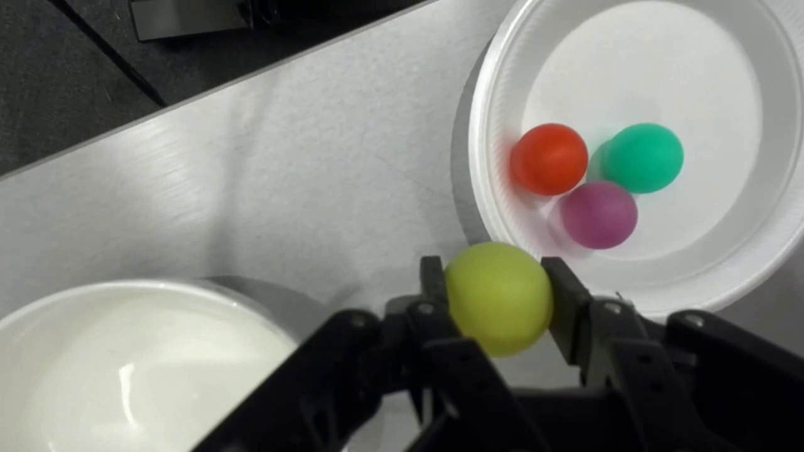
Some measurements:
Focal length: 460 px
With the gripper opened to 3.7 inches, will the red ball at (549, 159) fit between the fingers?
Yep.
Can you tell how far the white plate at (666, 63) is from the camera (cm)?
27.5 centimetres.
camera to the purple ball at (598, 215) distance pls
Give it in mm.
The camera is 243 millimetres from the purple ball at (598, 215).
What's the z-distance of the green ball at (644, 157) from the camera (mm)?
It's 246 millimetres away.
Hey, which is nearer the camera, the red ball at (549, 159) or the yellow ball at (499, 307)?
The yellow ball sits closer.
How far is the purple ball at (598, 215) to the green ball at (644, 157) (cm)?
4.0 centimetres
